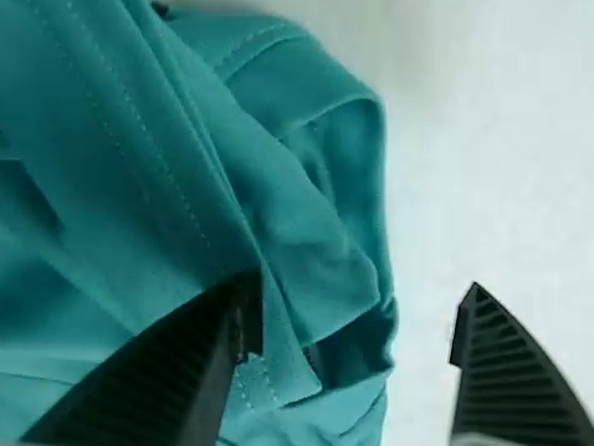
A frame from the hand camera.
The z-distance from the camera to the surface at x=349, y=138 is 14.7 centimeters.
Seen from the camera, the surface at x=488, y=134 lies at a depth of 16.1 centimeters.
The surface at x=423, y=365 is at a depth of 18.2 centimeters.
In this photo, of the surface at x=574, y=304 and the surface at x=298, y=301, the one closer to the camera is the surface at x=298, y=301.
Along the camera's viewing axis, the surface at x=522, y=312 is 18.0 centimeters out.
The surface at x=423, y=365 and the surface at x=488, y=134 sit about 7.6 centimeters from each other.
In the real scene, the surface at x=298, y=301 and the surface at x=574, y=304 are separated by 9.9 centimeters, point to point.
